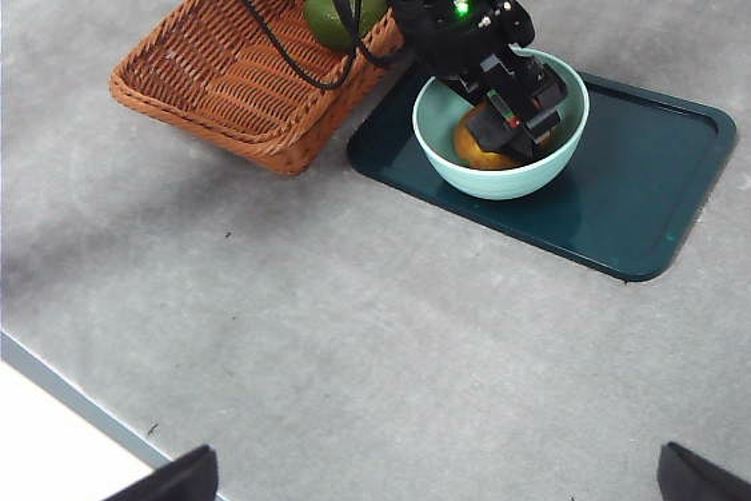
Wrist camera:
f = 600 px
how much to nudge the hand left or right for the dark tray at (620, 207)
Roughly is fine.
Right 5 in.
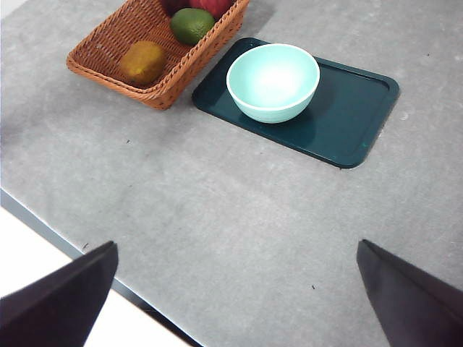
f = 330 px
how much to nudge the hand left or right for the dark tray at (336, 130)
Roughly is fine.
Right 5 in.
